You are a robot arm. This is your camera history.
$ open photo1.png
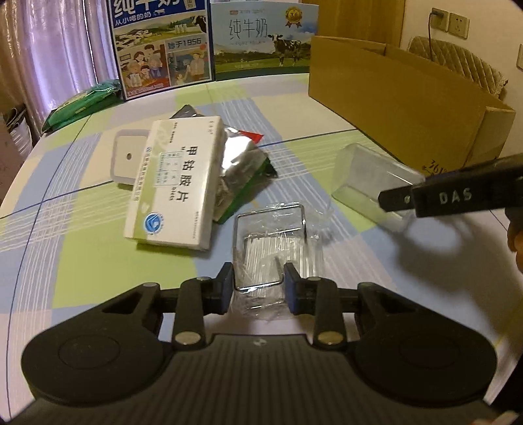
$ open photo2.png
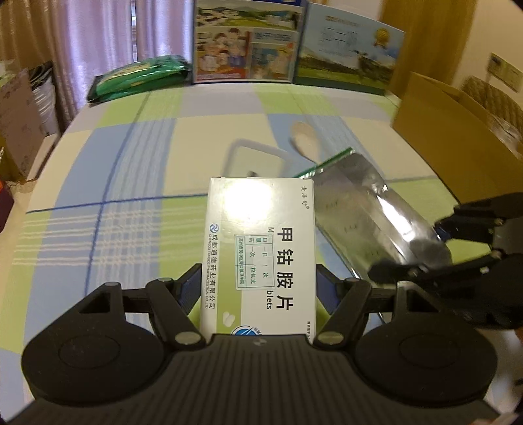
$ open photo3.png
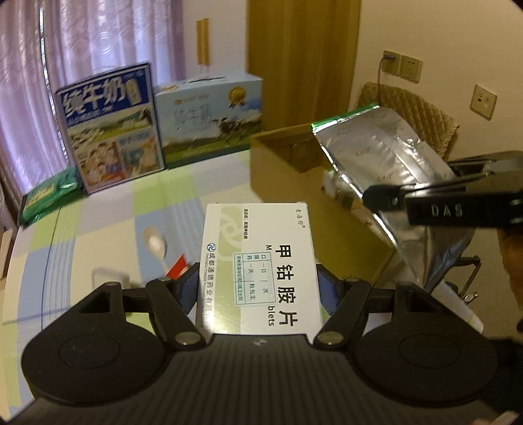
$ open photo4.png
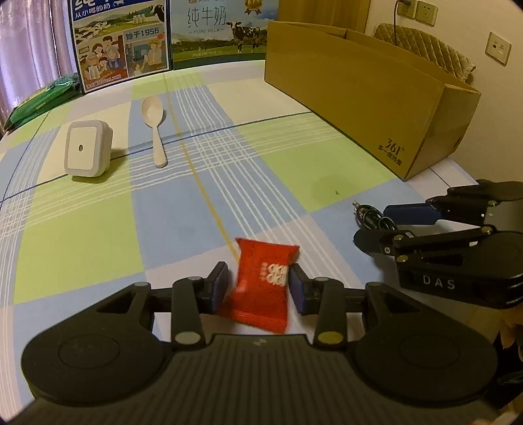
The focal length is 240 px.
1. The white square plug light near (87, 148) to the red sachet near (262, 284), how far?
Approximately 23.8 cm.
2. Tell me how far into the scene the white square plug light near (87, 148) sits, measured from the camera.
Approximately 21.8 cm.
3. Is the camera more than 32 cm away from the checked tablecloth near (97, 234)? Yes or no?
No.
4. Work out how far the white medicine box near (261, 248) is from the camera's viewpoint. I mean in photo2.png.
Approximately 14.4 cm.
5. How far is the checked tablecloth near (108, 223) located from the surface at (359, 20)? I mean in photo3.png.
Approximately 111.7 cm.
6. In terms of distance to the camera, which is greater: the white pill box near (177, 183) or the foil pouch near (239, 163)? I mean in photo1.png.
The foil pouch.
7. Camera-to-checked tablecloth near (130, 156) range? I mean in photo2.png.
Approximately 28.6 cm.
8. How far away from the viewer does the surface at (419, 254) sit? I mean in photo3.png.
Approximately 15.4 cm.
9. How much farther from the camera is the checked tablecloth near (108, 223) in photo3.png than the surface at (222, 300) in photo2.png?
31.8 cm.
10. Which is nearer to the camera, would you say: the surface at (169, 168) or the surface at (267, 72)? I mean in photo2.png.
The surface at (169, 168).
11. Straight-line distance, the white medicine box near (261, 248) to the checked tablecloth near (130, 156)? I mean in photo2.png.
Approximately 24.1 cm.
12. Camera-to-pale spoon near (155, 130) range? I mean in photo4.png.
Approximately 29.5 cm.
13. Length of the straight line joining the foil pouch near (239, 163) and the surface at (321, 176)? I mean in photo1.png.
Approximately 10.0 cm.
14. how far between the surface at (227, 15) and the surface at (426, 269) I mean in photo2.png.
Approximately 49.2 cm.
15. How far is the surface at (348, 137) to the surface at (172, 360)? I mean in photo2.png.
Approximately 39.8 cm.
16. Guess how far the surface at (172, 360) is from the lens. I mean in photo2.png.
Approximately 5.0 cm.
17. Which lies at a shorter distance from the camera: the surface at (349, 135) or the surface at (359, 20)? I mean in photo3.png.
The surface at (349, 135).
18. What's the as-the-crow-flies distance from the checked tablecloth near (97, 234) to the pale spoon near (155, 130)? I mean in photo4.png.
Approximately 16.8 cm.
